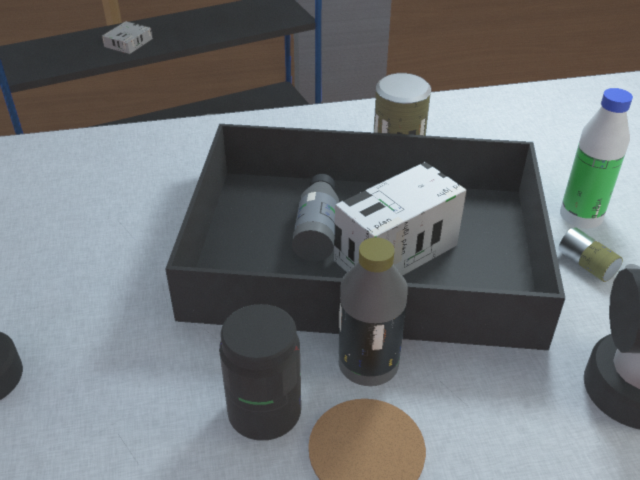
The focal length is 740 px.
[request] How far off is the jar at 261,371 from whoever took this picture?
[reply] Seen from the camera, the jar at 261,371 lies at a depth of 59.6 cm.
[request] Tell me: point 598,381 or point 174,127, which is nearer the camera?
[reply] Between point 598,381 and point 174,127, the one more in the foreground is point 598,381.
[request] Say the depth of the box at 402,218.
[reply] The z-distance from the camera to the box at 402,218 is 76.1 cm.
